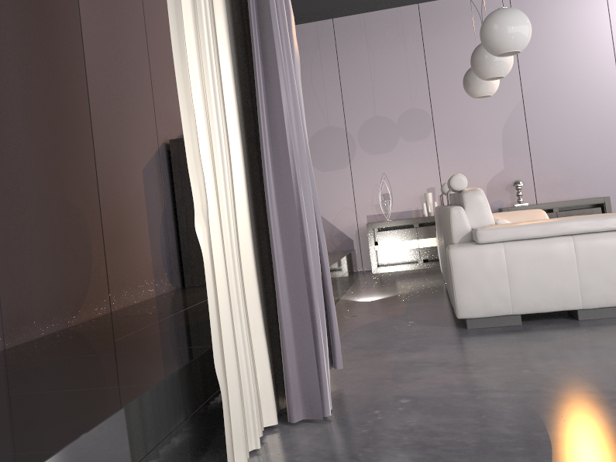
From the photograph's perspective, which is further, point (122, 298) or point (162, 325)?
point (122, 298)

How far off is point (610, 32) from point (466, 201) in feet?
15.5

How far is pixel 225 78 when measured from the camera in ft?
7.65

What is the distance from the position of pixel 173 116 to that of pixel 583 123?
187 inches

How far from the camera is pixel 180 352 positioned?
7.59ft

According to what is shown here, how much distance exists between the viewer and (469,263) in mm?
3740

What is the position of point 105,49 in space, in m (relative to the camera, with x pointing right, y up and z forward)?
(-1.23, 1.11, 4.08)

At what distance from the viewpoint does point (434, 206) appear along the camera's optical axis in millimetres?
7655

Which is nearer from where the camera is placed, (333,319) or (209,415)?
(209,415)

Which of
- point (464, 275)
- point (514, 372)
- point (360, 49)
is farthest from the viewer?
point (360, 49)

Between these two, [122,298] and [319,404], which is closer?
[319,404]

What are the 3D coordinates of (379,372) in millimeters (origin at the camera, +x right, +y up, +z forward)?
(306, -609, 3022)

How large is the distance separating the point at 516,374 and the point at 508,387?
0.19 meters

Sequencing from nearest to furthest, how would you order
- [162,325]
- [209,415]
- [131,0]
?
[209,415], [162,325], [131,0]

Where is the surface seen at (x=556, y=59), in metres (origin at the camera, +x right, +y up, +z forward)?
(2.75, 1.90, 7.64)

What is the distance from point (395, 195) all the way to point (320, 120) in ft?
4.10

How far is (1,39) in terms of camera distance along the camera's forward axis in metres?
3.01

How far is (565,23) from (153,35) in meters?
4.89

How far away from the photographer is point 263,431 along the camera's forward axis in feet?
7.73

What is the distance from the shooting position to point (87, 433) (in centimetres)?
147

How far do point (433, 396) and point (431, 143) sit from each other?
565 centimetres

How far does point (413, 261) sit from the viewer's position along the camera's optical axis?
7.88 m

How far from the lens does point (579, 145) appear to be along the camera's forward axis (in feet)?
25.1
